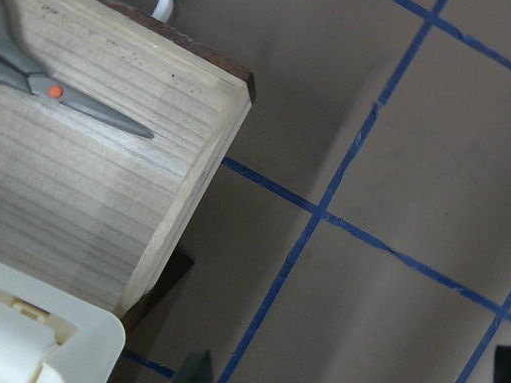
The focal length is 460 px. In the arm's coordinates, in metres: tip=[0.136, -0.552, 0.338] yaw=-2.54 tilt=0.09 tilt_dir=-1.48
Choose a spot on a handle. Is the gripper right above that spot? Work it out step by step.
Handle: pixel (7, 49)
Going straight down, the gripper lands at: (313, 236)
Gap right in the image: about -0.241 m
Gap up in the image: about 0.170 m
Image right, in the arm's axes = (cos(yaw), sin(yaw)) = (cos(-2.54), sin(-2.54)) = (-0.824, -0.566)
Image up, in the arm's axes = (-sin(yaw), cos(yaw)) = (0.566, -0.824)
Move = gap right * image right + gap up * image up = -0.241 * (-0.824, -0.566) + 0.170 * (0.566, -0.824) = (0.295, -0.004) m
New position = tip + move = (0.136, -0.552) + (0.295, -0.004) = (0.431, -0.556) m
Length of the move = sqrt(0.295^2 + (-0.004)^2) = 0.295 m
Lined up (within 0.02 m)? 0.295 >= 0.02, so no
